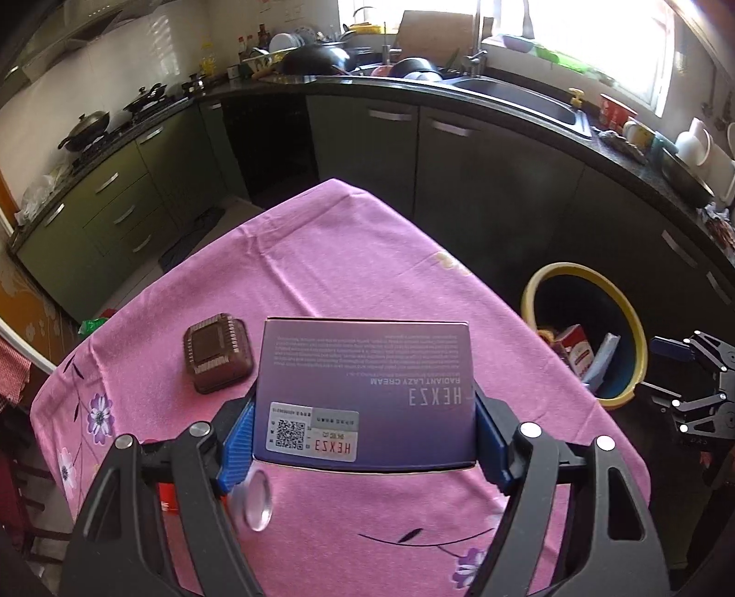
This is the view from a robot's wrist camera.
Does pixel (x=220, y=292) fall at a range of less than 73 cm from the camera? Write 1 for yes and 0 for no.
1
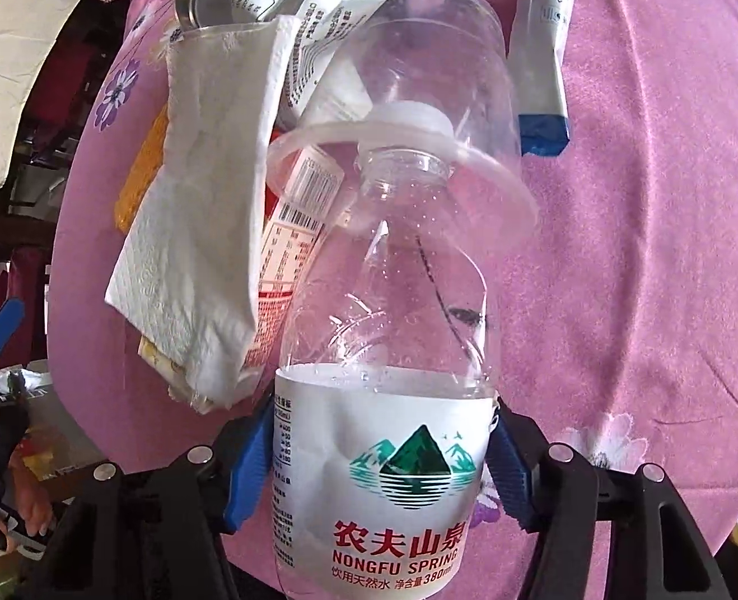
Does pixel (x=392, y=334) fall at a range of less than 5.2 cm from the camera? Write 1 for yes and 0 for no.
0
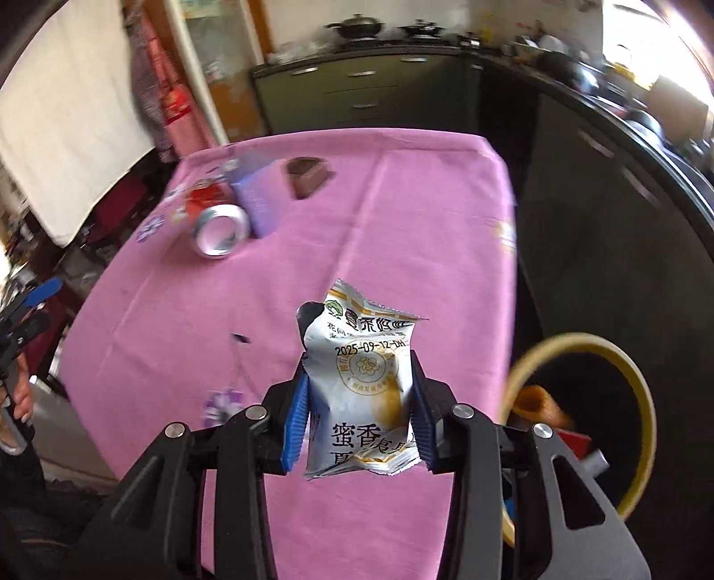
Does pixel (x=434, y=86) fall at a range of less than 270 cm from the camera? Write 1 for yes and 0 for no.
1
